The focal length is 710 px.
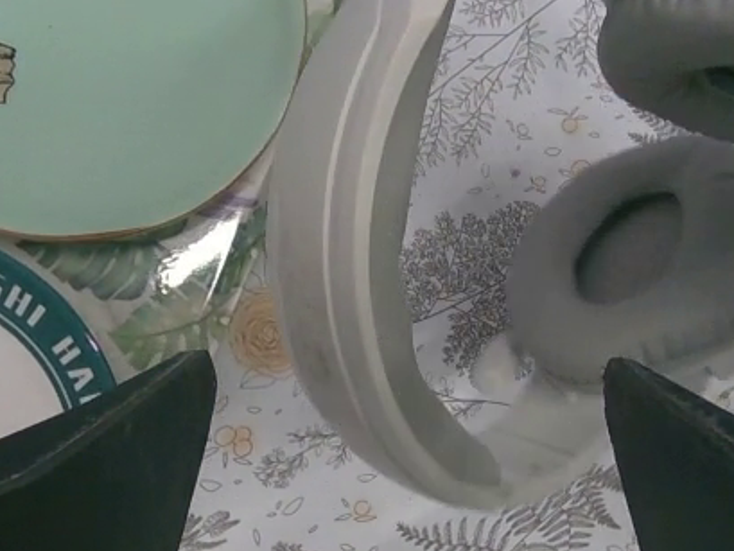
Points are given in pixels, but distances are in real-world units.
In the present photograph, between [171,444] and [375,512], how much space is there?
0.737ft

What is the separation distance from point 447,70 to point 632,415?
26.6cm

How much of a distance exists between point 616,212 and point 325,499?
185mm

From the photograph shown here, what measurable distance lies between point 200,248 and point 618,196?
0.183 m

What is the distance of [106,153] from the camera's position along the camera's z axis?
0.311 meters

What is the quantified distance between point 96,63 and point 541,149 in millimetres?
215

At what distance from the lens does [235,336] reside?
331mm

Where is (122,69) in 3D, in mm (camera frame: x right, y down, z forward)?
(-107, -91, 318)

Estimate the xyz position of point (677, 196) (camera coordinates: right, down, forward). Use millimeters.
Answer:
(108, -27, 238)

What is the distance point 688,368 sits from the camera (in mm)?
221

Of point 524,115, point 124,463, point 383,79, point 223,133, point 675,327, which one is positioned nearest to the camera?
point 124,463

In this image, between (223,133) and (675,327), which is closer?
(675,327)

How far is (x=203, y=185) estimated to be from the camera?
0.306m

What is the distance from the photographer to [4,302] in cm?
29.5

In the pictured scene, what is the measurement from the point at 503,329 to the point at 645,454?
9.08 inches

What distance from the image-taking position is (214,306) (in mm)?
319

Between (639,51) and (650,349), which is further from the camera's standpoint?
(650,349)

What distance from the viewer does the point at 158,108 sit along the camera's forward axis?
1.041ft

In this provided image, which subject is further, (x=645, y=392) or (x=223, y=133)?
(x=223, y=133)

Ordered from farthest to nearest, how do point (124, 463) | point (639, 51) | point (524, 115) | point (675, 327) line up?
point (524, 115) > point (675, 327) > point (639, 51) > point (124, 463)

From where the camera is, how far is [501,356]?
347 millimetres

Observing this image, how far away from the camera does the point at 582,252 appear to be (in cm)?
25.8

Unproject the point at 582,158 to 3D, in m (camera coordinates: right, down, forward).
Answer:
(0.113, -0.061, 0.364)
